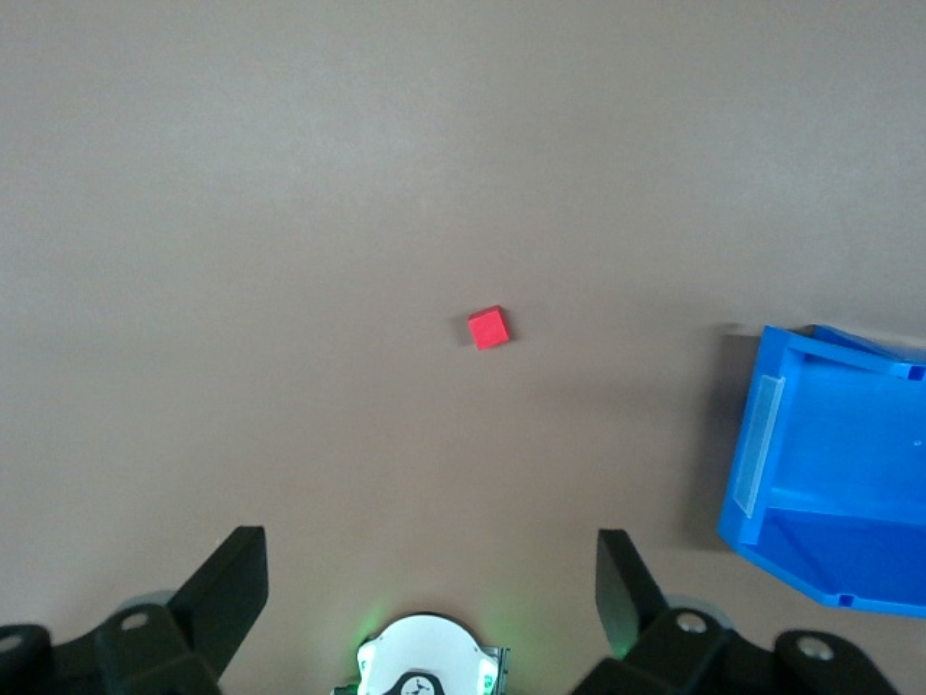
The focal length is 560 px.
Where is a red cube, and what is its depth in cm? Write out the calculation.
Position in the image: (489, 329)
Edges: (482, 309), (495, 347)
Span in the image = sqrt((495 - 482)^2 + (347 - 309)^2) = 40 px
Real span ≈ 4.2 cm
Distance from the camera = focal length * real span / span in the image = 560 * 4.2 / 40 = 58.8 cm
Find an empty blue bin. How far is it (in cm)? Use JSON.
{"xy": [753, 462], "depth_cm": 58.5}
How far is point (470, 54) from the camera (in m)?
0.561
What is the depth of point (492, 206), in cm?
59.8
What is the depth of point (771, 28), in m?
0.534
